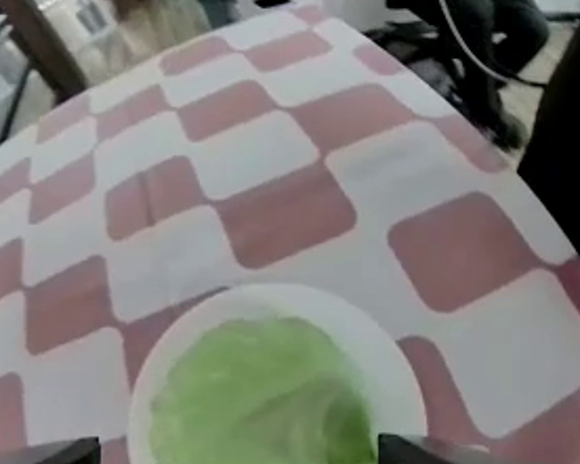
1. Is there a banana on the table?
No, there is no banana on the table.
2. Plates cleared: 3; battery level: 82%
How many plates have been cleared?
3 plates have been cleared.
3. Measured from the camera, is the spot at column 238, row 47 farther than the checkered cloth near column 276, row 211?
Yep.
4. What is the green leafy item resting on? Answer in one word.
Plate
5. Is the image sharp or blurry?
The image is somewhat blurry, with soft details.
